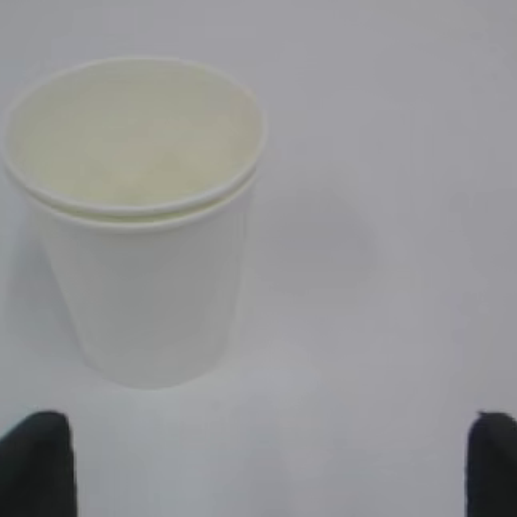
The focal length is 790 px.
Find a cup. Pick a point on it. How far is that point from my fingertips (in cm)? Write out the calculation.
Where the fingertips would meet: at (271, 470), depth: about 12.0 cm
Cup: at (133, 152), depth: about 25.3 cm
Ahead = object depth - fingertip depth = 25.3 - 12.0 = 13.3 cm
Right of the fingertips: about -4.2 cm
Down from the fingertips: about -6.7 cm
Distance = sqrt(ahead^2 + right^2 + down^2) = sqrt(13.3^2 + (-4.2)^2 + (-6.7)^2) = 15.5 cm
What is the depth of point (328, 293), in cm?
31.0
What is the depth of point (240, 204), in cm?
22.9
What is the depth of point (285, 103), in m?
0.401
